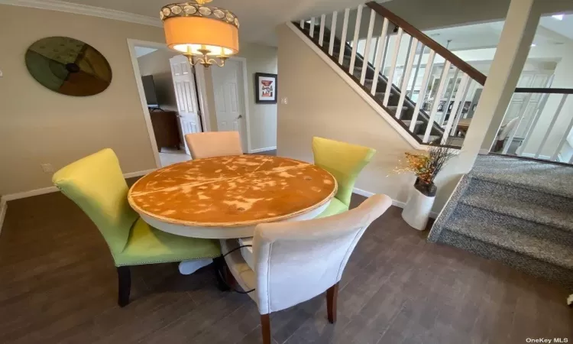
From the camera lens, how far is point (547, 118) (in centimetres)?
458

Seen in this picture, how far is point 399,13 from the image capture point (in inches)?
125

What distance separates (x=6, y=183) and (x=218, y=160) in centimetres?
288

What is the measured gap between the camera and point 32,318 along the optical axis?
1256 millimetres

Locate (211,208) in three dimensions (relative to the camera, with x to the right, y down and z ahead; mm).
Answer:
(-377, 182, 1078)

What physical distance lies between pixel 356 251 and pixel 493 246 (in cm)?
110

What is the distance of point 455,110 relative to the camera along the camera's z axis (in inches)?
80.7

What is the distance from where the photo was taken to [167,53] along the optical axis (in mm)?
4465

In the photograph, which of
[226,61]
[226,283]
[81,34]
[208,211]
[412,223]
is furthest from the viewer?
[226,61]

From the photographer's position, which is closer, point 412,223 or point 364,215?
point 364,215

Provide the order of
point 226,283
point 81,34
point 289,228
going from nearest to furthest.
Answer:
1. point 289,228
2. point 226,283
3. point 81,34

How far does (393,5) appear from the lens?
3117 millimetres

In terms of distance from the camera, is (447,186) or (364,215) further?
(447,186)

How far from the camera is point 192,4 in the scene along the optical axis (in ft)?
3.49

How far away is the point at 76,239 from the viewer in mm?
1927

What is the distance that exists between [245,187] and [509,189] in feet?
7.64

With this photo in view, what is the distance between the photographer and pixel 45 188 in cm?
281

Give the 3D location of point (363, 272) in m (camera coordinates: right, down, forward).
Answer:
(0.58, 0.76, 1.63)

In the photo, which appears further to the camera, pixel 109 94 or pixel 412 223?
pixel 109 94

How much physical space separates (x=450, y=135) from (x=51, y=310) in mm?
3619

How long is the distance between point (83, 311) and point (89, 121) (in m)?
2.62

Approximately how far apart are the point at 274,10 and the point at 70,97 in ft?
9.24

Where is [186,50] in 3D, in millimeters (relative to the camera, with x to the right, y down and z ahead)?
(-663, -800, 1421)
